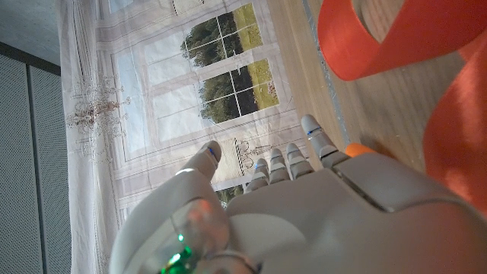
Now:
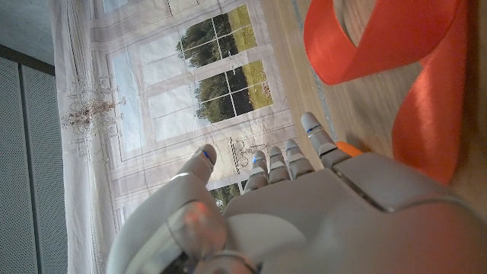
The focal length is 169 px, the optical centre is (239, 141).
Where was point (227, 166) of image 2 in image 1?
[232, 167]
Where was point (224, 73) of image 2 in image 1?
[229, 72]
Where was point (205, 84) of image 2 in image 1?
[209, 83]
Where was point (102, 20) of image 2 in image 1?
[107, 21]
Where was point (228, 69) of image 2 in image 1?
[233, 68]
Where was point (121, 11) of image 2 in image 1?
[126, 11]
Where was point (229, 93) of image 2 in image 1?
[233, 93]
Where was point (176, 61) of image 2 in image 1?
[180, 60]
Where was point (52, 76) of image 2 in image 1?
[59, 77]
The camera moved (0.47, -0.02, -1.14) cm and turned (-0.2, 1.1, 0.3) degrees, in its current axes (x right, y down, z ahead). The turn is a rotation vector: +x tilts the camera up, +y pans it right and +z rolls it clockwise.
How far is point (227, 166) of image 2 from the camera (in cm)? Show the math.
Same point in image 1: (232, 167)
Lens distortion: small
Corrected for the turn = (232, 167) rotated by (0.2, -1.1, -0.3) degrees = (229, 166)
Shift in x = 229 - 227 = 2 px, too small to triangulate
Estimated depth ≈ 53.6 cm
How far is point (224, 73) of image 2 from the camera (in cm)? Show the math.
Same point in image 1: (229, 72)
Lens distortion: small, but non-square pixels can throw off triangulation
Estimated depth ≈ 57.3 cm
